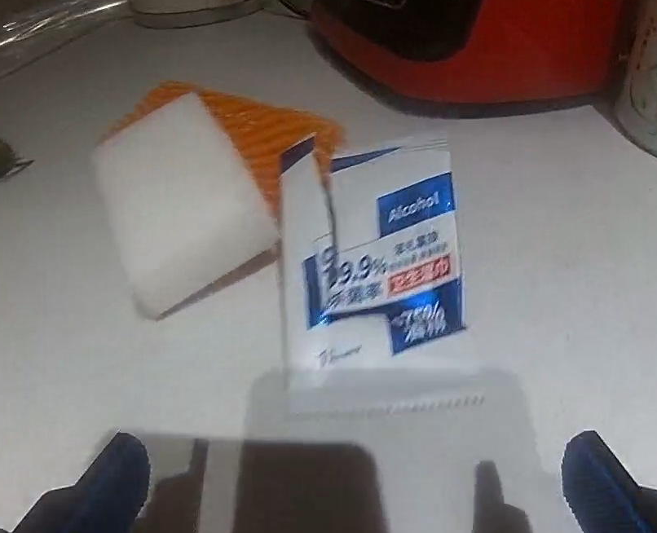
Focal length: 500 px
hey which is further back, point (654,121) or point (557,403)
Point (654,121).

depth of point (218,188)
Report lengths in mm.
Approx. 185 mm.

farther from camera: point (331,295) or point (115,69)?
Point (115,69).

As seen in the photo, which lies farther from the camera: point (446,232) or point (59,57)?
Point (59,57).

